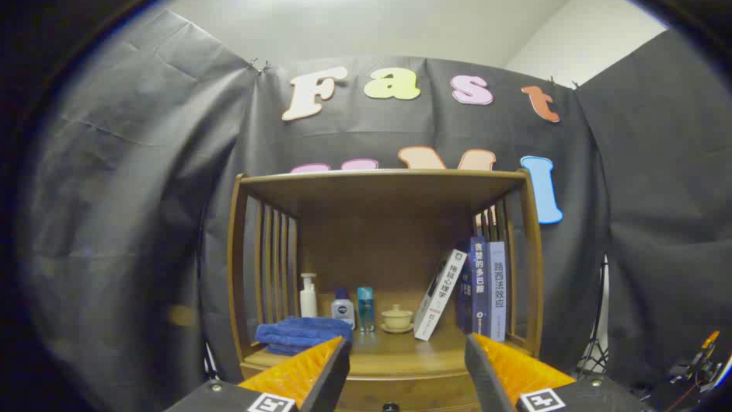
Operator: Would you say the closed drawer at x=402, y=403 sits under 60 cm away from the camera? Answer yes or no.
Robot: yes
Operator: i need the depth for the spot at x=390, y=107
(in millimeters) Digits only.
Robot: 990
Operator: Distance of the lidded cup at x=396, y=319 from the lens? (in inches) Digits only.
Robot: 22.3
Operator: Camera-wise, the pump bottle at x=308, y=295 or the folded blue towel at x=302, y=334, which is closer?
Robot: folded blue towel
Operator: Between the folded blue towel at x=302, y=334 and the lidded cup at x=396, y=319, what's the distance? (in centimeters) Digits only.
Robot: 25.4
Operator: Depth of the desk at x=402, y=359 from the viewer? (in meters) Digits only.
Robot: 0.389
